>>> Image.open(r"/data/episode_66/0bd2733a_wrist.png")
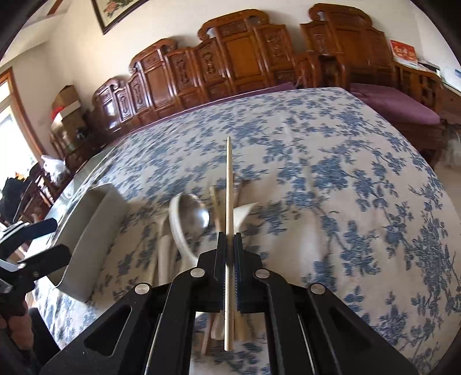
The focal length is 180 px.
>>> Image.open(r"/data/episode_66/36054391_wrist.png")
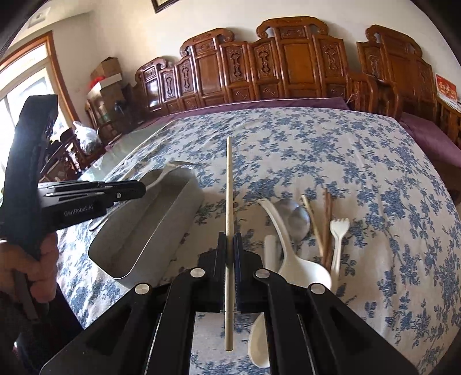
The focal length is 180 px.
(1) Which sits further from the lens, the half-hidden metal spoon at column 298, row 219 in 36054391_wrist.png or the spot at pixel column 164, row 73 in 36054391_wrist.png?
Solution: The spot at pixel column 164, row 73 in 36054391_wrist.png.
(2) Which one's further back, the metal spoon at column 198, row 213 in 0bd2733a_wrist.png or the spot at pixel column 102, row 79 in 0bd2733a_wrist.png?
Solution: The spot at pixel column 102, row 79 in 0bd2733a_wrist.png.
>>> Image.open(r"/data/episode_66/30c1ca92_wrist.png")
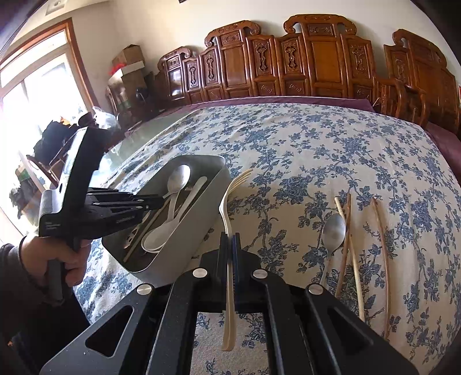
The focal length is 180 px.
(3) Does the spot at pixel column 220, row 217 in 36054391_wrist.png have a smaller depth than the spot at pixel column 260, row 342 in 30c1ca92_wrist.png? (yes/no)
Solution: No.
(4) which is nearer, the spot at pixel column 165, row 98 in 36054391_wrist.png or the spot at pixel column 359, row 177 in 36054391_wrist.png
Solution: The spot at pixel column 359, row 177 in 36054391_wrist.png.
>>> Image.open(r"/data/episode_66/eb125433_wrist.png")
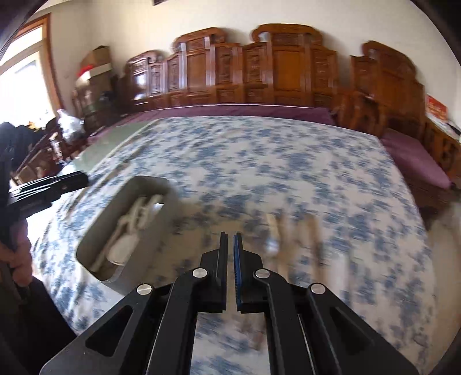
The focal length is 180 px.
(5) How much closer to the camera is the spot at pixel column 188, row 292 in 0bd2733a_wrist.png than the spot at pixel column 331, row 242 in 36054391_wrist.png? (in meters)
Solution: 0.117 meters.
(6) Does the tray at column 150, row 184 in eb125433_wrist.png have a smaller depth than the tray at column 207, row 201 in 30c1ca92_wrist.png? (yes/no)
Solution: No.
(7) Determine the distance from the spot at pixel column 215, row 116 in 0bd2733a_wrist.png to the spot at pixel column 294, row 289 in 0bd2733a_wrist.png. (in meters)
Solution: ~0.499 meters.
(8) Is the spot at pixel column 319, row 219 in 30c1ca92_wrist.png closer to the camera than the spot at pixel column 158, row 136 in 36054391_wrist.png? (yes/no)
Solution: Yes.
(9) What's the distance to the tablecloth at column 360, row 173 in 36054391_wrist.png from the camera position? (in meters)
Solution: ~0.256 meters.
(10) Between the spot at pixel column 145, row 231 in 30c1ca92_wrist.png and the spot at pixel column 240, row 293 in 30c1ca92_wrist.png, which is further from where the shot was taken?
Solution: The spot at pixel column 145, row 231 in 30c1ca92_wrist.png.
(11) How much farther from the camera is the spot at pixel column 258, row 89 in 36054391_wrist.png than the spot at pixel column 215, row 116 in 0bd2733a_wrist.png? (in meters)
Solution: 0.642 meters.
